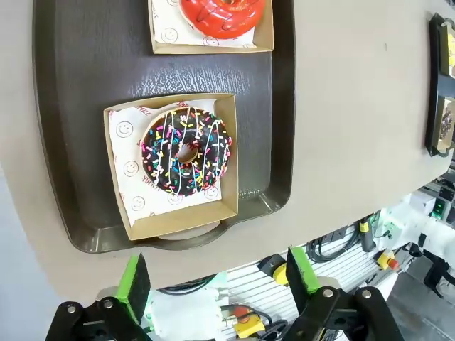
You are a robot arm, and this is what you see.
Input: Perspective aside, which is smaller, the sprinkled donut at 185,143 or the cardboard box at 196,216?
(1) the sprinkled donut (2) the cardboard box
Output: (1) the sprinkled donut
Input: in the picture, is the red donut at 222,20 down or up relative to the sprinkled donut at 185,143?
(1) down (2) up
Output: (2) up
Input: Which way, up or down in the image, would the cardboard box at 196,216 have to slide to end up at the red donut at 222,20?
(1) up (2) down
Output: (1) up
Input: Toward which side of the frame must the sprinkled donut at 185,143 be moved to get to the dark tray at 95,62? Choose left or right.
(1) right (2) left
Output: (2) left
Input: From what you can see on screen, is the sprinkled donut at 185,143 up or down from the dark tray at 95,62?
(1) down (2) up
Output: (1) down
